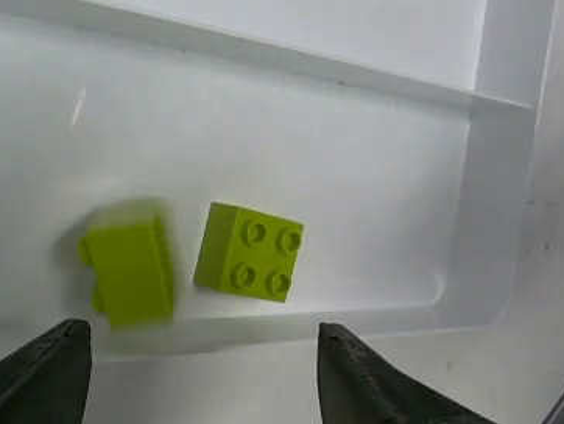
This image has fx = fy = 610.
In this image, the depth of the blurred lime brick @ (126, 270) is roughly eight inches.
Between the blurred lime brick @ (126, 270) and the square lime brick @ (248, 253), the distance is two inches.
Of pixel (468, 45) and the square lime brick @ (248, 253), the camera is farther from pixel (468, 45).
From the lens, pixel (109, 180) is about eight inches away.
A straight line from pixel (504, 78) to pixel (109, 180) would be eight inches long.
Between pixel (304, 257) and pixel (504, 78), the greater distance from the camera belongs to pixel (504, 78).
